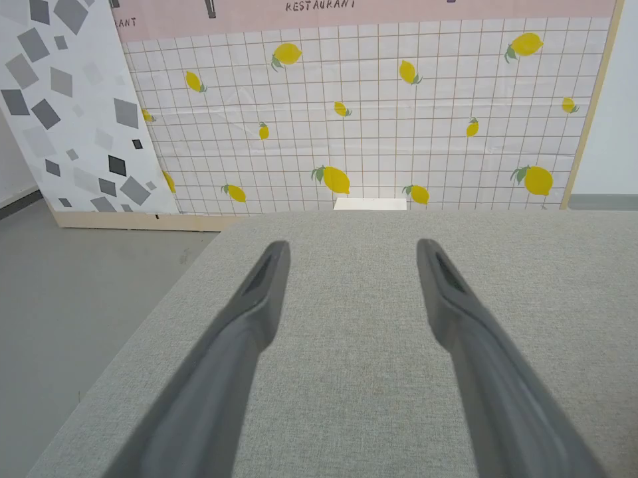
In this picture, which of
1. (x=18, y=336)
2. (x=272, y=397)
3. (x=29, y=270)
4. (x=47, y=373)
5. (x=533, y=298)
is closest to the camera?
(x=272, y=397)

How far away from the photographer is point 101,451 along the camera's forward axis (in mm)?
236

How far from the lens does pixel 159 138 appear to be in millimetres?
976

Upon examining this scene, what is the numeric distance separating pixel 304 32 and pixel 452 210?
0.588 metres

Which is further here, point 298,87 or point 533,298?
point 298,87

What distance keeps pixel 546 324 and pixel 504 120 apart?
0.680 meters

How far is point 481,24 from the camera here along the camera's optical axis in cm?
67.7

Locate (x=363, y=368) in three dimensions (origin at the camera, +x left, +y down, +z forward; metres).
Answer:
(-0.035, 0.102, 0.260)

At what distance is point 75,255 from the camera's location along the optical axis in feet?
3.640

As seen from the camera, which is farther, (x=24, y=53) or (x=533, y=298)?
(x=24, y=53)

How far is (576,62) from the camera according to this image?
0.673 meters

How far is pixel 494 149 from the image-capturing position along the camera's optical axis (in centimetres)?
81.2

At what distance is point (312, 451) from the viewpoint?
21.7 cm

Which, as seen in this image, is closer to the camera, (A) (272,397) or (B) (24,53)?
(A) (272,397)

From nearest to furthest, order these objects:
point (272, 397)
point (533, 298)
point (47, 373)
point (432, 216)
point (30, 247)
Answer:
point (272, 397) < point (533, 298) < point (432, 216) < point (47, 373) < point (30, 247)

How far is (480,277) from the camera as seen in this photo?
1.054 feet

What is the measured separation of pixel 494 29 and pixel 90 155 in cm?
118.7

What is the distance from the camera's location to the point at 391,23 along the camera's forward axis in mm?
711

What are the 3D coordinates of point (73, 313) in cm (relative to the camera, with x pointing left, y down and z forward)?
(64.8, 19.5, 88.9)

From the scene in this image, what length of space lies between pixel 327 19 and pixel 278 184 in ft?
1.480

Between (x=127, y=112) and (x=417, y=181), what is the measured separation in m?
0.846

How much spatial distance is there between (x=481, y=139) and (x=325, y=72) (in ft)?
1.409

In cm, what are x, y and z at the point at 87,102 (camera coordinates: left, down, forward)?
(66.9, -39.5, 94.9)
